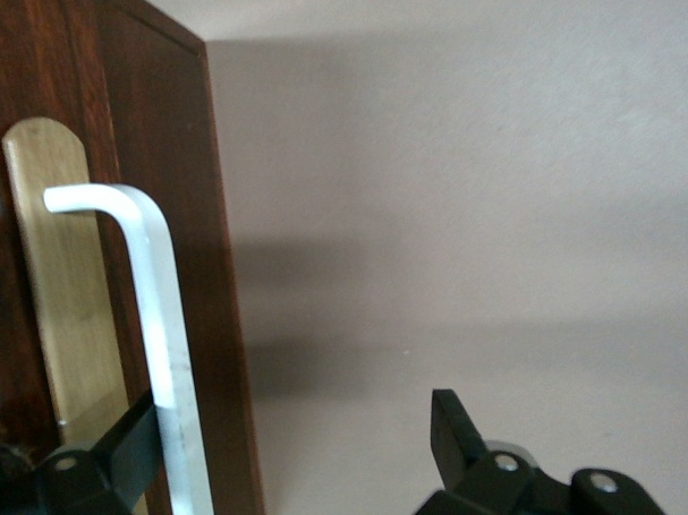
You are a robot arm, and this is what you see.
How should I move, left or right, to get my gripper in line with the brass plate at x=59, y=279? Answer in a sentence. With respect to the fingers, the brass plate at x=59, y=279 is located on the left.
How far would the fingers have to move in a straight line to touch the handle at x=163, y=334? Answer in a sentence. The handle at x=163, y=334 is located 6.4 cm from the end effector's fingertips.
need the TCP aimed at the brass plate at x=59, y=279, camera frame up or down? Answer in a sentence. To aim directly at the brass plate at x=59, y=279, the end effector must shift, in its own camera frame, up.
